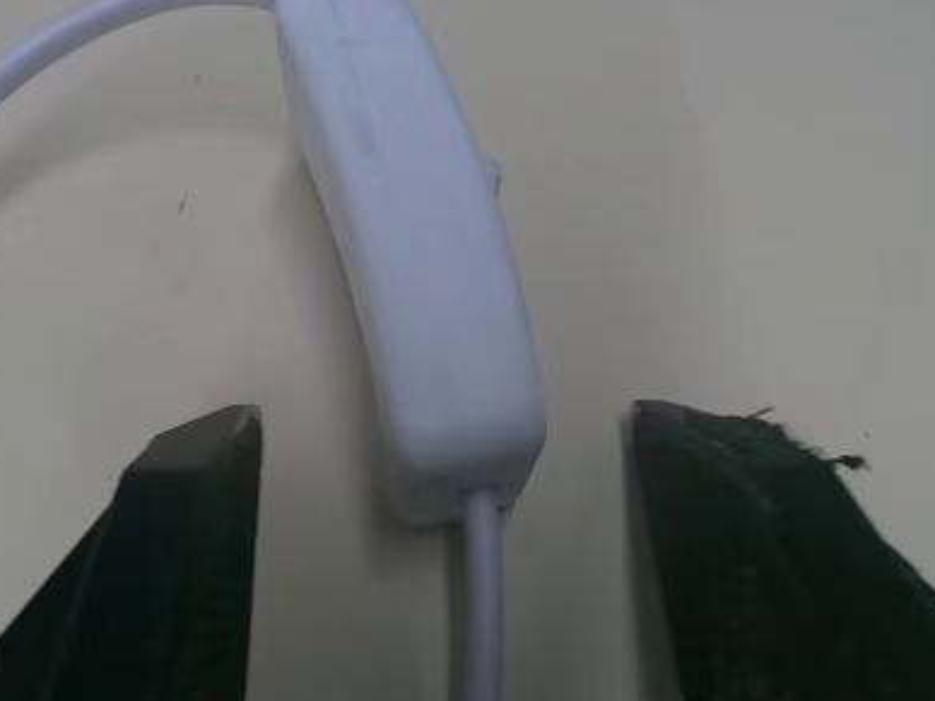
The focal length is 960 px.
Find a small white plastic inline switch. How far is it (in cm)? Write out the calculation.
Location: (384, 138)
Edge pixels: (342, 261), (500, 218)
Size in the image = sqrt((500 - 342)^2 + (261 - 218)^2) = 164 px
Physical size: about 1.5 cm
Depth = focal length * physical size / size in the image = 960 * 1.5 / 164 = 8.8 cm
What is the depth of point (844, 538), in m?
0.072
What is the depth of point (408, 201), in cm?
9.0
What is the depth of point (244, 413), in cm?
10.4
